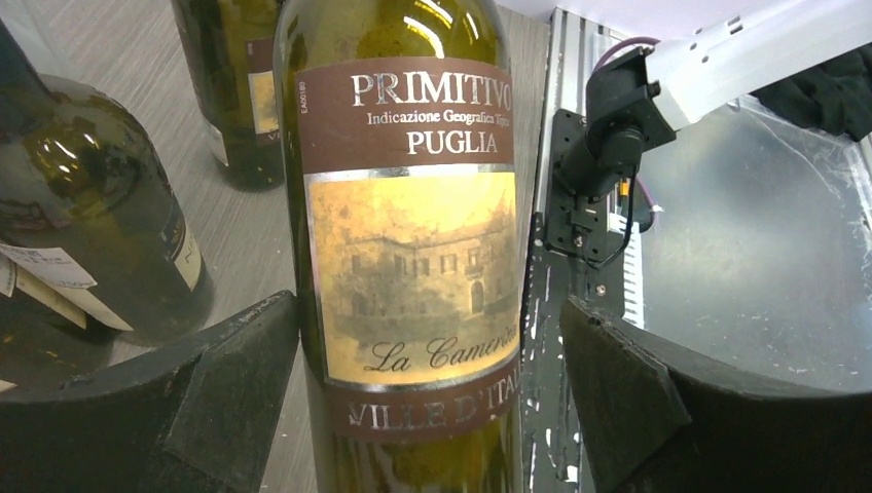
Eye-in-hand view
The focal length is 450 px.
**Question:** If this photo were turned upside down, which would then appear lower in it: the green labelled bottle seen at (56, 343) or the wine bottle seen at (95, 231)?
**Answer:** The wine bottle

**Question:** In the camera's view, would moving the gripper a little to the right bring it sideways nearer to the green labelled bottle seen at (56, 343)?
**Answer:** No

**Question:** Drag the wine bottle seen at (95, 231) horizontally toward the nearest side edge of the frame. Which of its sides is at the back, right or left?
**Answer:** Right

